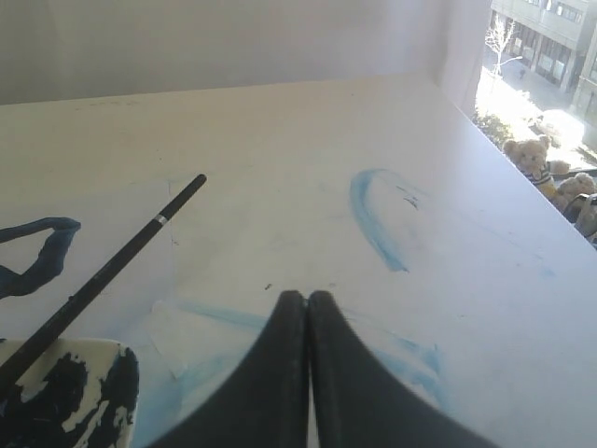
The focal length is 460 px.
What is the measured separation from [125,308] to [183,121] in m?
0.32

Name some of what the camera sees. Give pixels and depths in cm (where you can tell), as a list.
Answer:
- window [546,84]
- dish [65,393]: 27.3 cm

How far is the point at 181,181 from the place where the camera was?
47.9cm

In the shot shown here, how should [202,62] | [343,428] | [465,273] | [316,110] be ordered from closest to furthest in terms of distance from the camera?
[343,428] < [465,273] < [316,110] < [202,62]

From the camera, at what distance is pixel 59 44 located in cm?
71.3

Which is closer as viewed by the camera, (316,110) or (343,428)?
(343,428)

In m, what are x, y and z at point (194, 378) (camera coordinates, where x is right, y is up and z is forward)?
(-0.064, -0.108, 0.287)

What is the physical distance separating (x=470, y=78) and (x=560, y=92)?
84.5 centimetres

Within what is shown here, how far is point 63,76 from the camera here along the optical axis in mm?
740

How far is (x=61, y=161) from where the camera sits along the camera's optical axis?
528 millimetres

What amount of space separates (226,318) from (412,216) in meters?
0.19

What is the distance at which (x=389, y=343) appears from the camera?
0.992 ft

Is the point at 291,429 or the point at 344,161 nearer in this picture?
the point at 291,429

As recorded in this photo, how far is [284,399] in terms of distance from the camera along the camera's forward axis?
2.87 inches

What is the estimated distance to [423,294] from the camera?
13.27 inches

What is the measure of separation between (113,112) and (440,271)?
494 mm

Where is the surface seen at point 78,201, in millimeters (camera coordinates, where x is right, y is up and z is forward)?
(-216, 3, 457)

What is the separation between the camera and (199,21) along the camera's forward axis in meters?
0.71
